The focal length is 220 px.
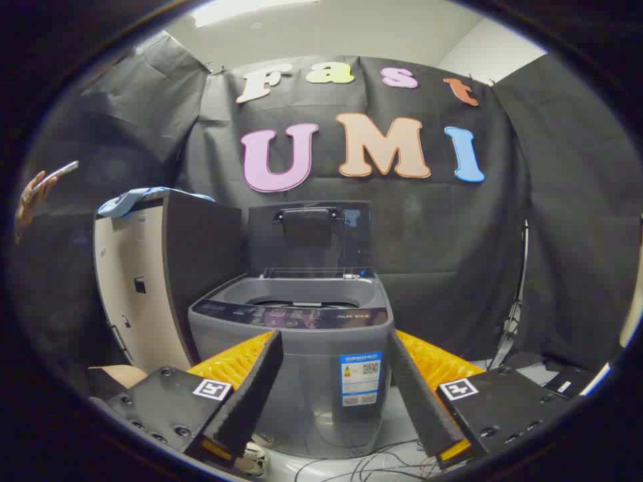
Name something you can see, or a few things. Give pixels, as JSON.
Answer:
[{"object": "tall cabinet", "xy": [139, 288]}, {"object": "grey top-loading washing machine", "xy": [309, 348]}]

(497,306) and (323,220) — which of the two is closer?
(323,220)

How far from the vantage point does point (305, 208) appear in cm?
58.8

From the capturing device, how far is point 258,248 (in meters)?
0.621

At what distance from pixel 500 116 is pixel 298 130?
102.1 centimetres

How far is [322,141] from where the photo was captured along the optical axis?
0.740 meters

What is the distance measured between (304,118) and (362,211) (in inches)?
21.07

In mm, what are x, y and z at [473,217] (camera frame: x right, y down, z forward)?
(575, -112, 688)

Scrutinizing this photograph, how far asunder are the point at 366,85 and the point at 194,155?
2.729 feet

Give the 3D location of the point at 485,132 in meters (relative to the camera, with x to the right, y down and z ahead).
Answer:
(0.719, -0.581, 0.663)

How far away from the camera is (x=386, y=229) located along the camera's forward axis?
732mm

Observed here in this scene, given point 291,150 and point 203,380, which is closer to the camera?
point 203,380

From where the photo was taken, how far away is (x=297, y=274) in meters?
0.604

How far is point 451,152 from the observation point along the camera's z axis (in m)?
0.691

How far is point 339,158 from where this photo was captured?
2.412ft

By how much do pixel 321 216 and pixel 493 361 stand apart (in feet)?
3.755

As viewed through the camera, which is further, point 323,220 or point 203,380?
point 323,220

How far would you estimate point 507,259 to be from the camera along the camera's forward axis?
67.2cm
